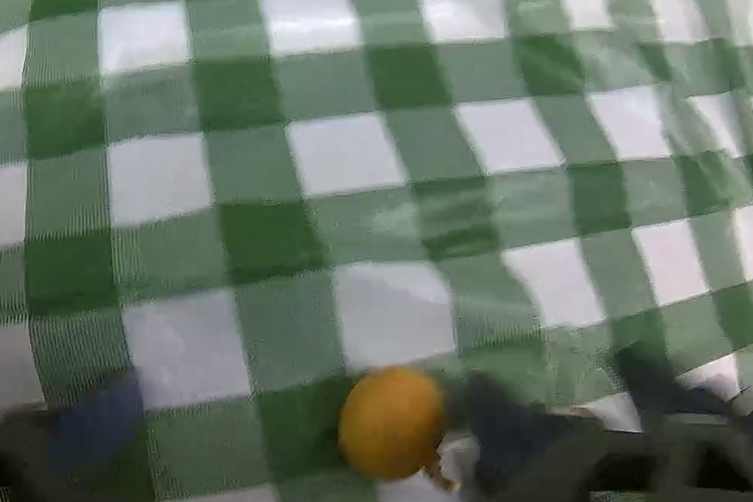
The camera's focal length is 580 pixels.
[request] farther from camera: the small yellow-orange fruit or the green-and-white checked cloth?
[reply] The green-and-white checked cloth.
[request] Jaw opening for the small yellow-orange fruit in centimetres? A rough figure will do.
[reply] Roughly 3 centimetres.
